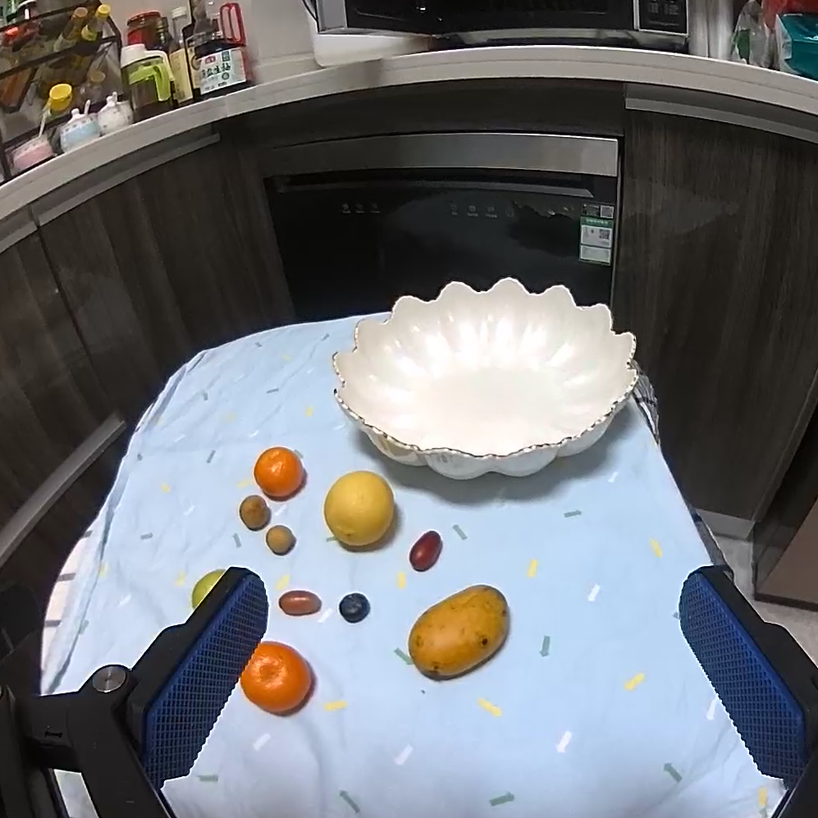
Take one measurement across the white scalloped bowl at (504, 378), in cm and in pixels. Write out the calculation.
Real size ≈ 27.0 cm
Edge pixels: (337, 390), (635, 368)
Apparent size = √((635 - 337)² + (390 - 368)²) = 299 px
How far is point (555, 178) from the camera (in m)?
0.585
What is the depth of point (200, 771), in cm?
23.7
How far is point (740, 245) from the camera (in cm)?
54.2
